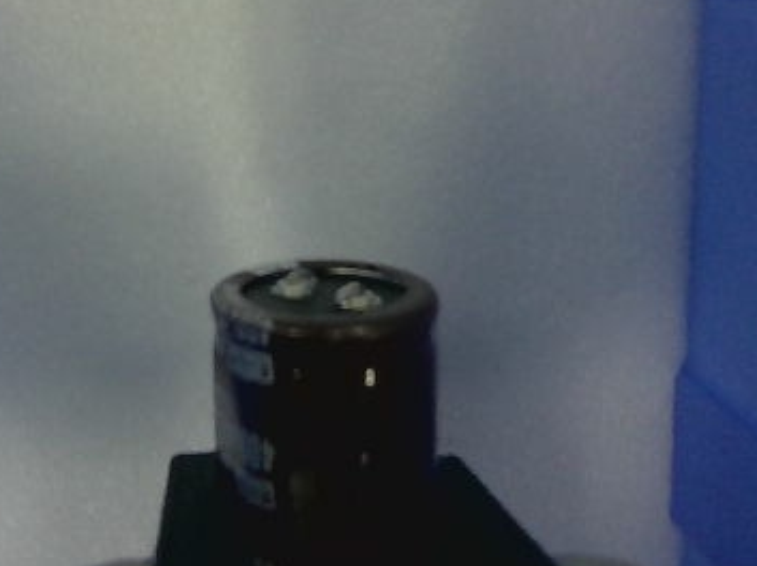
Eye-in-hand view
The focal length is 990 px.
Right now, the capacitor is 0.046 m from the gripper tips.
